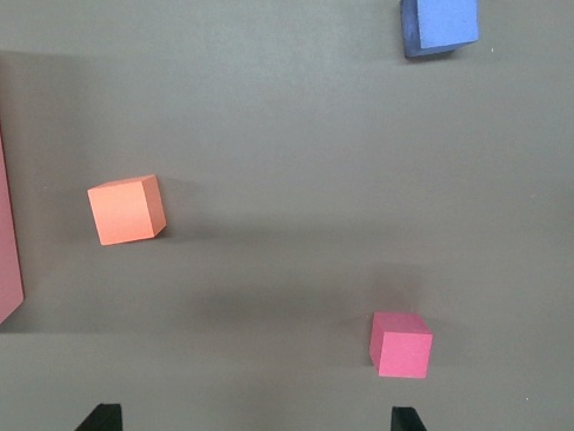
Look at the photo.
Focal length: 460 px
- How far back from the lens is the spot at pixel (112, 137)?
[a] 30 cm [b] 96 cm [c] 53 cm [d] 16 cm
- [c] 53 cm
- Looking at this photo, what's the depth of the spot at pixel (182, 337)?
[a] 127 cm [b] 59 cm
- [b] 59 cm
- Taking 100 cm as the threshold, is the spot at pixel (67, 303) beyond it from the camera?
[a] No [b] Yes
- [a] No
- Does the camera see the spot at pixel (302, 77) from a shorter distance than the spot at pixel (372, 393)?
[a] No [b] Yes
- [b] Yes
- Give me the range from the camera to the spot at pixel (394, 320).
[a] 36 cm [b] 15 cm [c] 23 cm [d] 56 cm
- [d] 56 cm
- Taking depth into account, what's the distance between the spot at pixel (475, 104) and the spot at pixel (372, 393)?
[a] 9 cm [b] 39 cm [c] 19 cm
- [b] 39 cm
